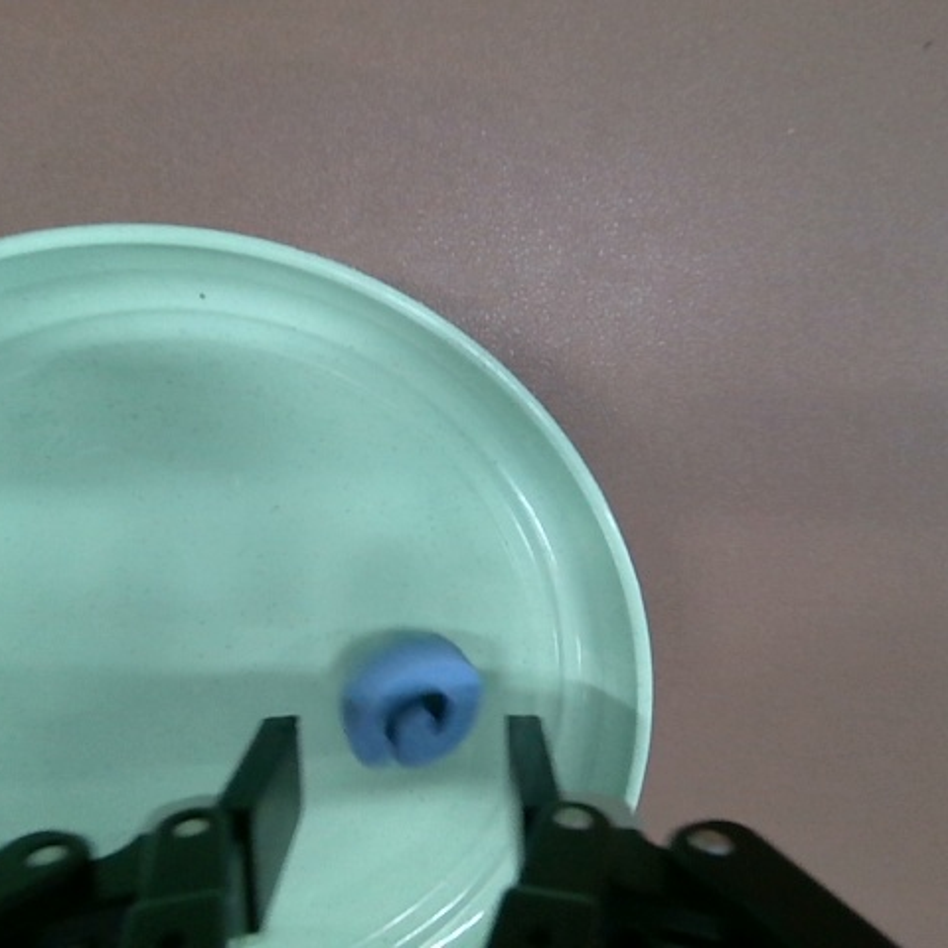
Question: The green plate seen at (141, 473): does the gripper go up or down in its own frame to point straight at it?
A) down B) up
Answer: B

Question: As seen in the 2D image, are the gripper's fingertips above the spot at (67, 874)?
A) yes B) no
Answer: A

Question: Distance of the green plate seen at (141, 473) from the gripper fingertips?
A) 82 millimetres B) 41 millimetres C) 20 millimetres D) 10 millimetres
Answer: A

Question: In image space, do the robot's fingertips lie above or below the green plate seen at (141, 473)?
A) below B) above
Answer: A

